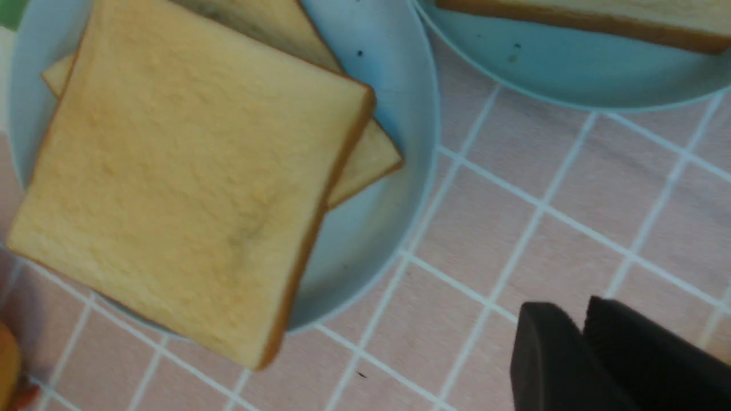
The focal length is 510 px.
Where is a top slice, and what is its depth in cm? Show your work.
Pixel: (207, 127)
Edge pixels: (52, 121), (317, 227)
Span in pixels = √((317 − 52)² + (227 − 121)²) = 285 px
Actual span ≈ 12.5 cm
Distance = focal length × actual span ÷ span in pixels = 510 × 12.5 ÷ 285 = 22.4 cm
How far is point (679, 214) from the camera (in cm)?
22.3
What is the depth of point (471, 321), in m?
0.231
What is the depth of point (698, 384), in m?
0.088
